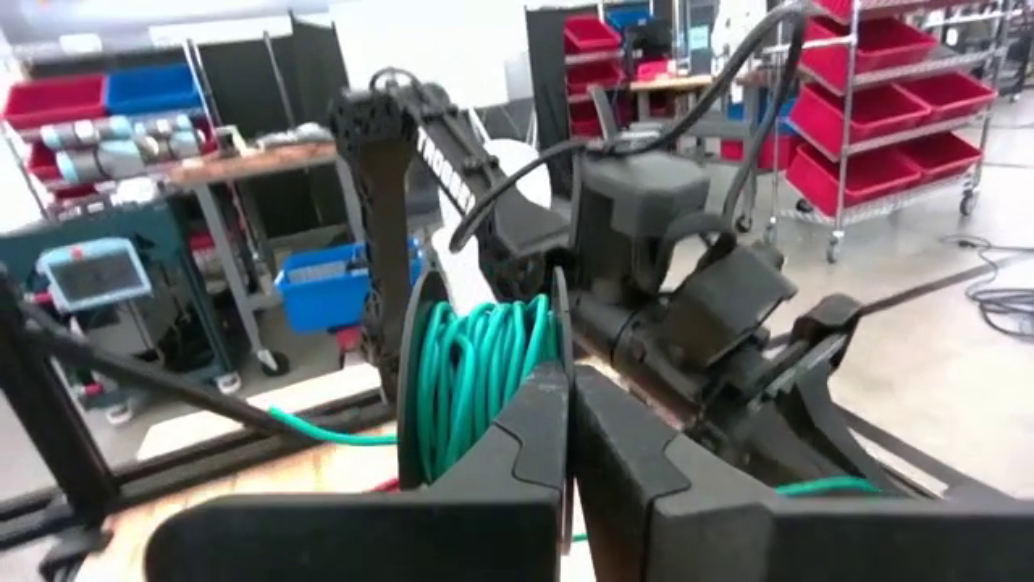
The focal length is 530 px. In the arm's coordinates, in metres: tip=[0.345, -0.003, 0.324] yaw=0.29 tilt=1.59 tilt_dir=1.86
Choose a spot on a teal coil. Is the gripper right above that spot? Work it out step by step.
Teal coil: pixel (483, 380)
Going straight down, the gripper lands at: (570, 382)
Offset right in the picture ≈ -0.017 m
Offset up in the picture ≈ -0.002 m
Picture right, in the arm's axes = (cos(yaw), sin(yaw)) = (cos(0.29), sin(0.29)) = (0.958, 0.286)
Picture up, in the arm's axes = (-sin(yaw), cos(yaw)) = (-0.286, 0.958)
Move = offset right × picture right + offset up × picture up = -0.017 × (0.958, 0.286) + (-0.002) × (-0.286, 0.958) = (-0.016, -0.007) m
Target = tip + move = (0.345, -0.003) + (-0.016, -0.007) = (0.329, -0.010) m
Distance to move = √((-0.016)² + (-0.007)²) = 0.017 m
Lined up (within 0.02 m)? 0.017 < 0.02, so yes
